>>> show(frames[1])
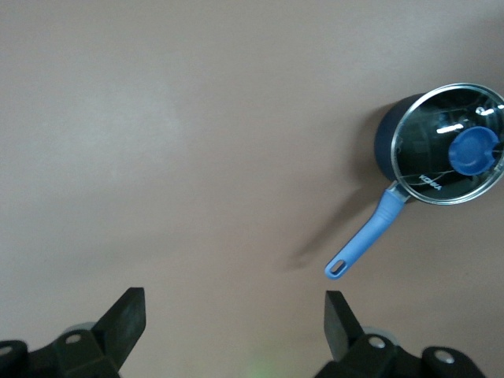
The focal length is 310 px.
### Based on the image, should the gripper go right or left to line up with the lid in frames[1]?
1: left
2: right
2

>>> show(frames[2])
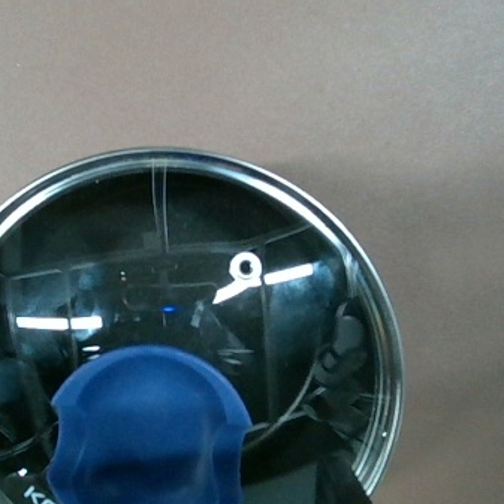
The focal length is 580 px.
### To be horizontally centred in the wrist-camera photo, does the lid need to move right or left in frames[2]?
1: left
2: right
2

